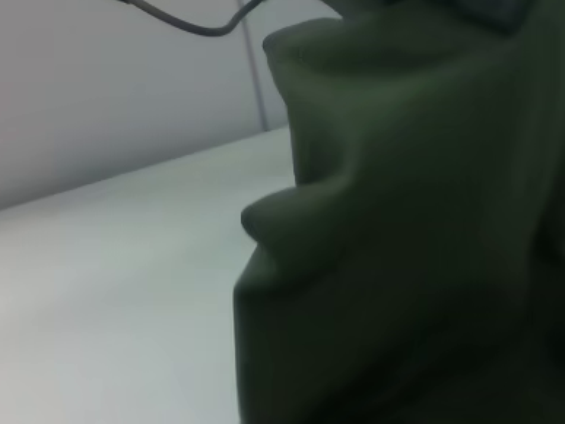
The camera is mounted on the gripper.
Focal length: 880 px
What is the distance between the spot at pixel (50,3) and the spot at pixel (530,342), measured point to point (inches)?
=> 21.5 inches
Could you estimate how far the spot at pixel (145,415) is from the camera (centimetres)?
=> 45.4 centimetres
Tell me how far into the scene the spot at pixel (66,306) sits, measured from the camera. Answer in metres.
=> 0.596 metres
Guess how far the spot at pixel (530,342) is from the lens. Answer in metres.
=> 0.408 metres
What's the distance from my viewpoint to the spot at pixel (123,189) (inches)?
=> 31.5 inches
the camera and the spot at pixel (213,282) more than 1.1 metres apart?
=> nope
